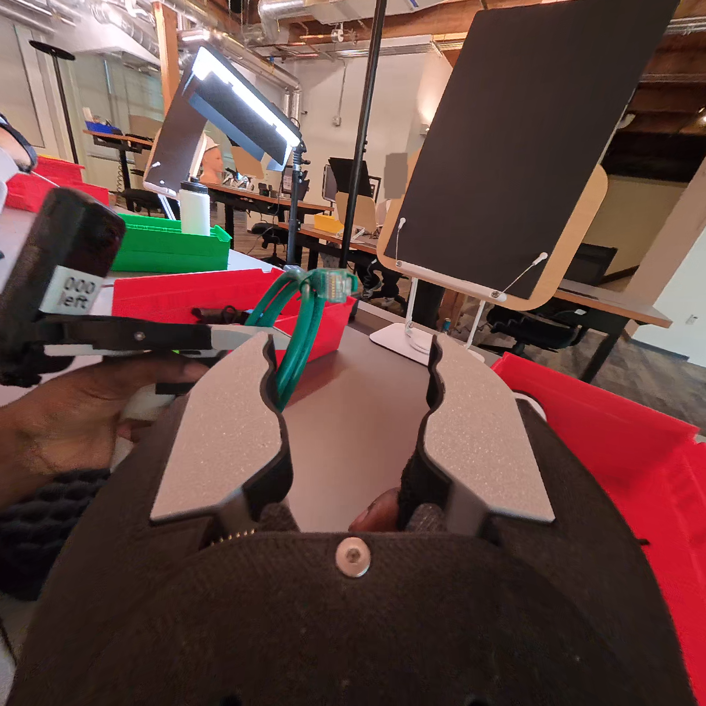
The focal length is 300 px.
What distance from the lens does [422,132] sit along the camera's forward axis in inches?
182.68

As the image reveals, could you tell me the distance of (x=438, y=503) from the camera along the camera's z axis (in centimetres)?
7.1

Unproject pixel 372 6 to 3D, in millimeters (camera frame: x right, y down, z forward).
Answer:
(186, -3339, 2851)

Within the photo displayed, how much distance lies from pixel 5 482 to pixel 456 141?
0.700 m

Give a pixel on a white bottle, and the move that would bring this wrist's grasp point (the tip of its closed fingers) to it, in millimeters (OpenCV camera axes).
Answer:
[195, 208], offset (-416, -374, 637)

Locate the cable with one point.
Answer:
[302, 343]

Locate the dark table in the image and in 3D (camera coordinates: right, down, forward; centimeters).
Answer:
(363, 420), at (1.3, 9.0, 39.5)

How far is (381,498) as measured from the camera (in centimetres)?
26.9

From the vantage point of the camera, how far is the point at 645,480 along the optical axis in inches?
13.98

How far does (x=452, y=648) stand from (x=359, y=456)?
307 millimetres

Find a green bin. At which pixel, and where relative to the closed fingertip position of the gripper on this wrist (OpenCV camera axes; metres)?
(172, 248), offset (-0.438, -0.246, 0.575)

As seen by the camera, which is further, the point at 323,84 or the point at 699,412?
the point at 323,84

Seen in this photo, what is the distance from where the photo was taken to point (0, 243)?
0.720 meters

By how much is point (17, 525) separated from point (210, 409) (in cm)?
24.3

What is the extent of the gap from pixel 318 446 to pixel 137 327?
0.227m

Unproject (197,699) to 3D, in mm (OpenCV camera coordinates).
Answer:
(-19, 43, 37)

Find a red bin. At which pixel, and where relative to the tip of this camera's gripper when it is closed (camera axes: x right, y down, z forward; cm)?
(183, 290), offset (-26.9, -9.1, 32.6)

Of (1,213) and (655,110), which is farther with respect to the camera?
(655,110)

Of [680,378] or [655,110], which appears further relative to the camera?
[655,110]

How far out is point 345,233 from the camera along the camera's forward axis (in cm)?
174.7

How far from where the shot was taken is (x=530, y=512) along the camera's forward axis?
61 mm

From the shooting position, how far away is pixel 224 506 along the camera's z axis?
61 mm
